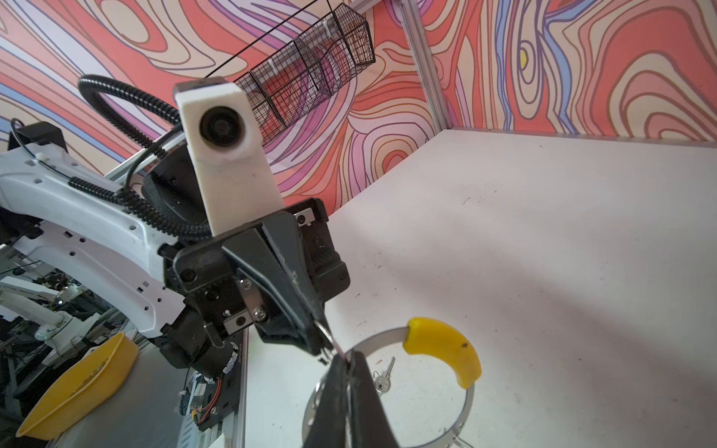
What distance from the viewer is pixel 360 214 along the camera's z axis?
649mm

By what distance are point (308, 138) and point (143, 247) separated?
0.522 meters

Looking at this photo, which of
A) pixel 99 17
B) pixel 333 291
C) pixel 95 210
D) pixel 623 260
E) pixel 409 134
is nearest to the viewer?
pixel 333 291

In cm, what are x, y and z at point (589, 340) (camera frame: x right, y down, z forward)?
(23.6, 10.6, 24.0)

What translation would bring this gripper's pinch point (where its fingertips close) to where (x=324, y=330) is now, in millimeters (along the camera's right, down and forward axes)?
(-6, -12, 2)

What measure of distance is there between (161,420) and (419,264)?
1.763ft

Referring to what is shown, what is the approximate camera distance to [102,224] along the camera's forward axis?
0.817 ft

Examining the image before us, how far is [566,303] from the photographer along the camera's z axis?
0.272 metres

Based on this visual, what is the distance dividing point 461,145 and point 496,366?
0.519 metres

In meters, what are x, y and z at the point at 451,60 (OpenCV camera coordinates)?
(0.279, -0.394, 0.647)

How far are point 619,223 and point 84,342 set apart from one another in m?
1.568

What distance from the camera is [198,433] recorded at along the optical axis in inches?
15.48

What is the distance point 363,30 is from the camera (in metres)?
0.525

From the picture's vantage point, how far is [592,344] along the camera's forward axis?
0.236m

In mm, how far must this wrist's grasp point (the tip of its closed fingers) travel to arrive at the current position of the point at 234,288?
105

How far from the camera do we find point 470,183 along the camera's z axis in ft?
1.670

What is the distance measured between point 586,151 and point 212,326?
57.6cm

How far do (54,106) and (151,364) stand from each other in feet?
1.912

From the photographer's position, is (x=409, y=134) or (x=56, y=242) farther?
(x=409, y=134)

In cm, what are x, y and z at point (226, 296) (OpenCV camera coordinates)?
(-7.8, 4.6, 16.8)

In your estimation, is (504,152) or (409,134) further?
(409,134)

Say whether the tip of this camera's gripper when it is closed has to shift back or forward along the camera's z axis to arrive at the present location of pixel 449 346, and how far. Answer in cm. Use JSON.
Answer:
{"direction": "forward", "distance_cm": 3.0}

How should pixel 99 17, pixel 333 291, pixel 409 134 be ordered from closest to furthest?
pixel 333 291 < pixel 99 17 < pixel 409 134

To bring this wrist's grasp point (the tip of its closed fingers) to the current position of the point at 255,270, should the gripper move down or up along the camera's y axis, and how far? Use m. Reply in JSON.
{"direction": "up", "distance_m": 0.029}

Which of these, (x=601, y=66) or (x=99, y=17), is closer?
(x=601, y=66)

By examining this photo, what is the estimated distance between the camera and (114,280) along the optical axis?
1.117ft

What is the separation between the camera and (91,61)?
0.515 meters
